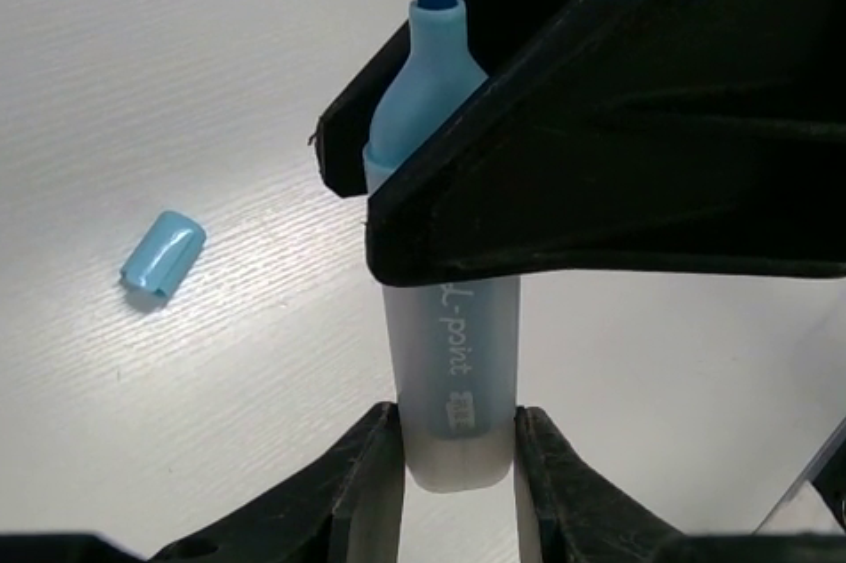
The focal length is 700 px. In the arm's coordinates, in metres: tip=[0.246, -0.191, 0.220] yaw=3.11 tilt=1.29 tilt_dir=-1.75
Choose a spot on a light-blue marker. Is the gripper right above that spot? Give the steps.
Light-blue marker: at (452, 333)
Spot straight below the gripper: (459, 418)
Error right in the image ≈ -0.019 m
Error up in the image ≈ 0.001 m
Image right, in the arm's axes = (cos(yaw), sin(yaw)) = (cos(3.11), sin(3.11)) = (-1.000, 0.032)
Image up, in the arm's axes = (-sin(yaw), cos(yaw)) = (-0.032, -1.000)
Move = error right × image right + error up × image up = -0.019 × (-1.000, 0.032) + 0.001 × (-0.032, -1.000) = (0.019, -0.002) m
New position = tip + move = (0.246, -0.191) + (0.019, -0.002) = (0.265, -0.193) m
Length of the move = √(0.019² + (-0.002)²) = 0.019 m
Lined up (within 0.02 m)? 0.019 < 0.02, so yes
